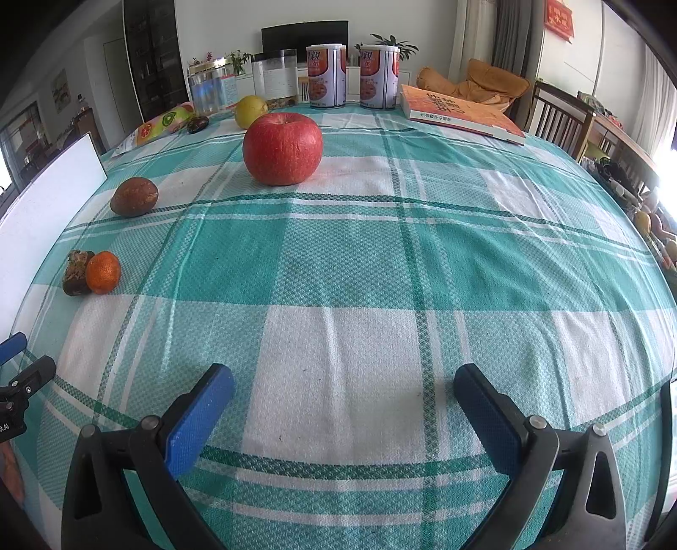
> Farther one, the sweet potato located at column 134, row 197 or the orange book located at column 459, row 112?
The orange book.
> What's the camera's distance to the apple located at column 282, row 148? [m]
About 0.164 metres.
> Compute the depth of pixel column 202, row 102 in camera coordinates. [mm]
About 341 millimetres.
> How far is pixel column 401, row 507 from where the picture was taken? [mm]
About 75 millimetres.
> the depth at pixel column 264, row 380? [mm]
About 108 millimetres.
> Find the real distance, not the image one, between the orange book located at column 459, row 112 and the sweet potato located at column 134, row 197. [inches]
About 17.4 inches.
